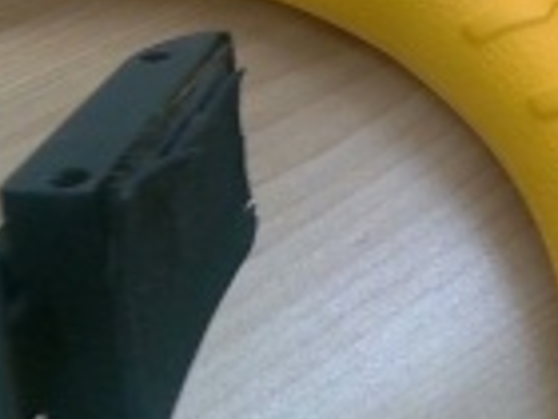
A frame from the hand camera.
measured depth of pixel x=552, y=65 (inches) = 7
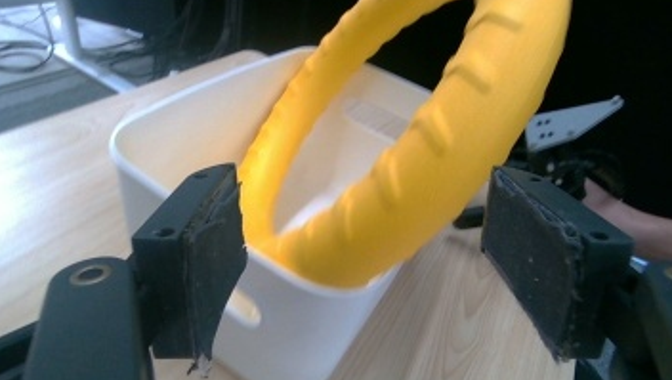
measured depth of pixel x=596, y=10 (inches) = 42
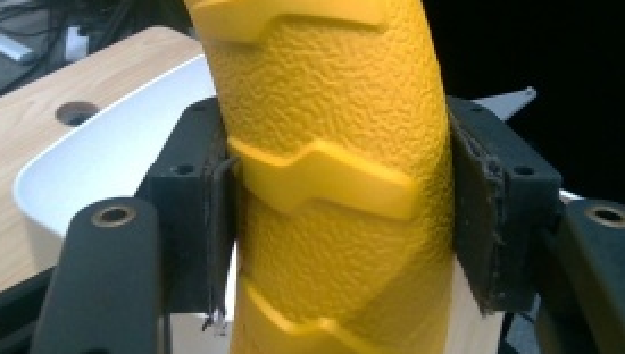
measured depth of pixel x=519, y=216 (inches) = 3
